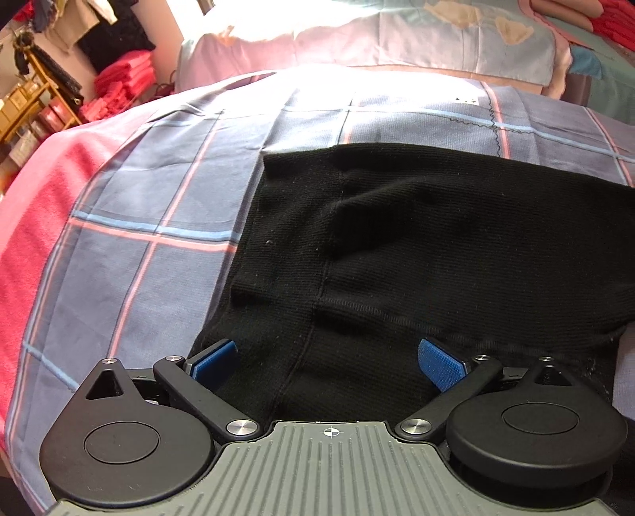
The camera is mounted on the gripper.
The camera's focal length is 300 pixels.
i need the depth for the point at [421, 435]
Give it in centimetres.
About 6.0 centimetres.
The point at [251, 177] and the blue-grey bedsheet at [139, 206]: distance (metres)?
About 0.136 metres.
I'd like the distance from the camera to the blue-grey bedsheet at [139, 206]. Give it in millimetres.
About 268 millimetres.
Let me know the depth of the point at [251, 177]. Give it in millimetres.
About 253 millimetres.
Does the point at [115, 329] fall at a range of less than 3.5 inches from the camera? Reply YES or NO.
NO.
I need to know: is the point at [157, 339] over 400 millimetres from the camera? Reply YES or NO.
NO.
